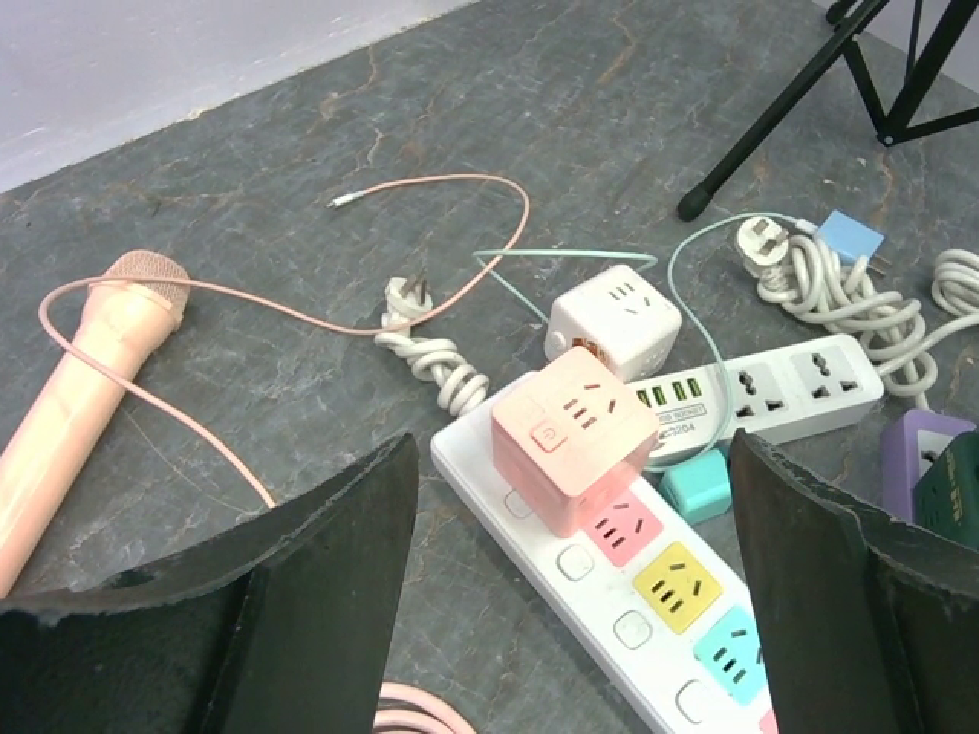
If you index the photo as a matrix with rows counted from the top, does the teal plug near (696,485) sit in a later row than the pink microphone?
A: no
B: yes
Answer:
B: yes
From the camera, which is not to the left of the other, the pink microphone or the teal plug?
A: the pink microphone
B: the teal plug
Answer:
B: the teal plug
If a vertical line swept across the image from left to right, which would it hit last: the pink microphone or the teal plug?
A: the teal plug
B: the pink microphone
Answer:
A: the teal plug
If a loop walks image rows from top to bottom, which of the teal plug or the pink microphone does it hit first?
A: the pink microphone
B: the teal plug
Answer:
A: the pink microphone
